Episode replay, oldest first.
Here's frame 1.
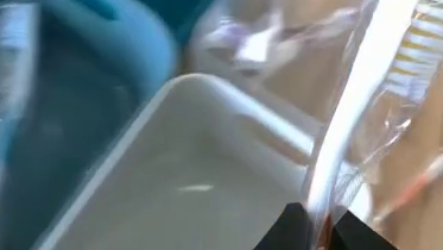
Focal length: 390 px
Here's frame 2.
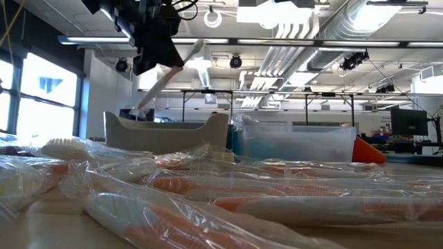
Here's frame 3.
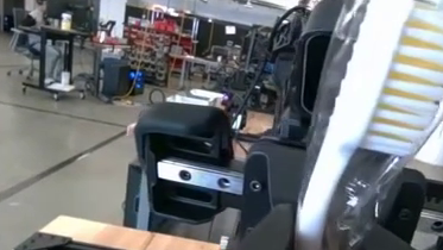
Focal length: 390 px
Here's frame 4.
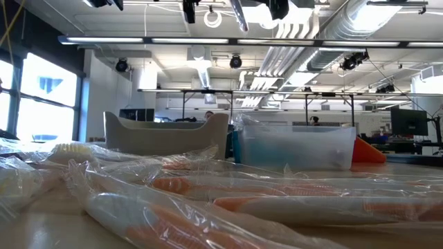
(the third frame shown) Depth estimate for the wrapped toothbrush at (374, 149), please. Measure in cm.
7.6
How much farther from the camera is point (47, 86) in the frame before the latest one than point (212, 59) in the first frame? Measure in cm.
550.0
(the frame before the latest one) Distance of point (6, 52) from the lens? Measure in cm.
584.8
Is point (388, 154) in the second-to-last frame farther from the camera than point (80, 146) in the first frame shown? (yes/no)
no
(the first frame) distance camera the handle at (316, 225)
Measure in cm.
9.1
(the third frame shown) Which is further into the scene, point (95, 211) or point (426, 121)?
point (95, 211)
